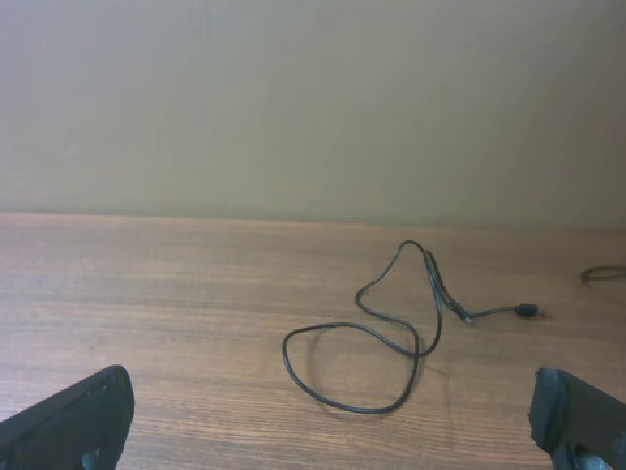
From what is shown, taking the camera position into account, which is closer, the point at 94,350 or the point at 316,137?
the point at 94,350

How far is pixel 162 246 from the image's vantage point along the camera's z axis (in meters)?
0.579

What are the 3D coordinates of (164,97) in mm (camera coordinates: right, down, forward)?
(-207, -193, 605)

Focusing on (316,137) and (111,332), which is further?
(316,137)

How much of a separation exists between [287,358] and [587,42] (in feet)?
1.712

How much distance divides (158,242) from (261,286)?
19.4cm

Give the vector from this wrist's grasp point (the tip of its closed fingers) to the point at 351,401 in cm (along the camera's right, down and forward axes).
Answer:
(2.5, 9.5, 23.4)

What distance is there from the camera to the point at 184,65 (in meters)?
0.583

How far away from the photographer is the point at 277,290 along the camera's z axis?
47.4cm

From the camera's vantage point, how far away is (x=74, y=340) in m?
0.408

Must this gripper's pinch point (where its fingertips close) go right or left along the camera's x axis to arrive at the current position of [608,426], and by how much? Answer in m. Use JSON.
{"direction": "right", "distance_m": 0.045}

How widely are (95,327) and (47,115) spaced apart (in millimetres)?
382

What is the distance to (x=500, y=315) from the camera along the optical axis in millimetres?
420

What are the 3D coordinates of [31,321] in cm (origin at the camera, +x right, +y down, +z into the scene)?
(-27.9, 8.7, 43.6)

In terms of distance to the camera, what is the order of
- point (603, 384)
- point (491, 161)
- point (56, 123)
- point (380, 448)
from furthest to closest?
point (56, 123) → point (491, 161) → point (603, 384) → point (380, 448)

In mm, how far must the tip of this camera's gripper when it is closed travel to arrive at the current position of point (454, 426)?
253

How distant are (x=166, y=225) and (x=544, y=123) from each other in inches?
21.83

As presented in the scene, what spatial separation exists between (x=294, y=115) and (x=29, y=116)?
0.393m

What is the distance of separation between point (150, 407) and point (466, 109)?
503 mm

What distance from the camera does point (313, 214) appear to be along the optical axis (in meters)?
0.652

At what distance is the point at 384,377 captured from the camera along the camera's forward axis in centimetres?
34.9

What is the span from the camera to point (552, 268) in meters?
0.500

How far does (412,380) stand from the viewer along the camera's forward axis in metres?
0.343

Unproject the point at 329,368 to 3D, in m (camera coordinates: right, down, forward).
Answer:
(0.015, 0.114, 0.361)

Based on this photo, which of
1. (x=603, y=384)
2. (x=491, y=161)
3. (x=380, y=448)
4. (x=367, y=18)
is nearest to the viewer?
(x=380, y=448)

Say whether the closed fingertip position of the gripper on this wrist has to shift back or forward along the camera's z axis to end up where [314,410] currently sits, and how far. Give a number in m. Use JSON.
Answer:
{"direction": "forward", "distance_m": 0.228}
